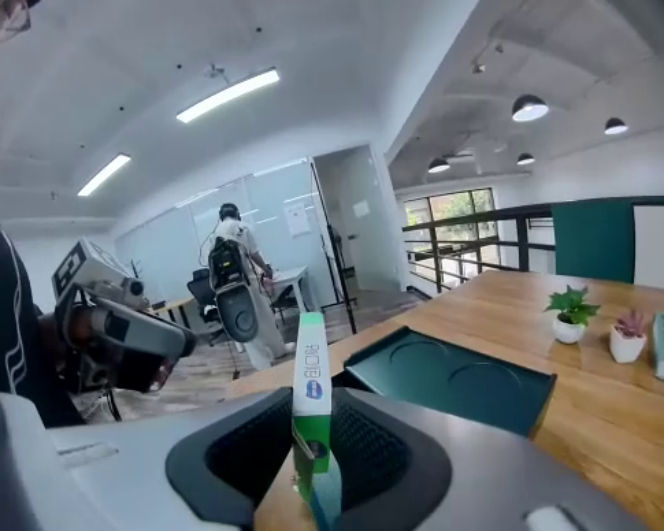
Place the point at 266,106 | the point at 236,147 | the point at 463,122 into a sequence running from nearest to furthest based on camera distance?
the point at 266,106 → the point at 236,147 → the point at 463,122

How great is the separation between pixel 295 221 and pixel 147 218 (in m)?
2.969

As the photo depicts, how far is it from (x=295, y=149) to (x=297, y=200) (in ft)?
2.633

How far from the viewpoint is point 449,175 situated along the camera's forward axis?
4840mm

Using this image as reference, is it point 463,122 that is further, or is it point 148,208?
point 463,122

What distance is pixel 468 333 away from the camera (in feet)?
1.292

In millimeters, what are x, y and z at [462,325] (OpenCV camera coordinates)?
(310, 134, 434)

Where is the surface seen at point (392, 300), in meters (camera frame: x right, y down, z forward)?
(0.894, 0.503, 2.964)

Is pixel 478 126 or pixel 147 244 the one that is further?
pixel 478 126

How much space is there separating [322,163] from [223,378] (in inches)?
132.78

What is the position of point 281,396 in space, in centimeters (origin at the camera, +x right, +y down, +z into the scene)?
(-2.4, 6.3, 8.5)

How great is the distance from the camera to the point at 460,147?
168.30 inches

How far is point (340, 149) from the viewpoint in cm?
299.0

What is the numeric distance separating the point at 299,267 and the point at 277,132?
2194 millimetres

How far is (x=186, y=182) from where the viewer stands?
3.053 m

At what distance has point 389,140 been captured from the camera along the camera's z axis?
8.838 feet

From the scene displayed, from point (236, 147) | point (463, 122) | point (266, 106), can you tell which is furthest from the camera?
point (463, 122)

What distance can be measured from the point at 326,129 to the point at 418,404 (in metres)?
3.564

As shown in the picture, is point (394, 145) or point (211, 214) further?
point (211, 214)

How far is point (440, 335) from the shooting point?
420mm

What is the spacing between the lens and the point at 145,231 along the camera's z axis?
316.1 centimetres

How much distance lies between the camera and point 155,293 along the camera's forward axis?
10.455 ft

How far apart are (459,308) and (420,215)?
17.240ft
